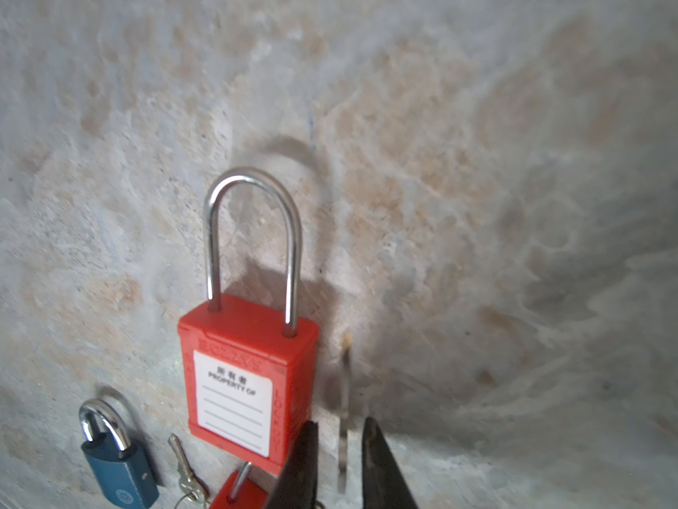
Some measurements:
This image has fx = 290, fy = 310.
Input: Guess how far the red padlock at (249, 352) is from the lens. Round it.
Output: 8 cm
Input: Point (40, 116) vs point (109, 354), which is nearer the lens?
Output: point (40, 116)
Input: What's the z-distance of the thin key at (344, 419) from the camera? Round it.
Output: 10 cm
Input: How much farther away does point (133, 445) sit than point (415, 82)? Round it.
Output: 8 cm
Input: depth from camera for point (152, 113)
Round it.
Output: 9 cm
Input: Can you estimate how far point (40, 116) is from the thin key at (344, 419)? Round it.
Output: 15 cm
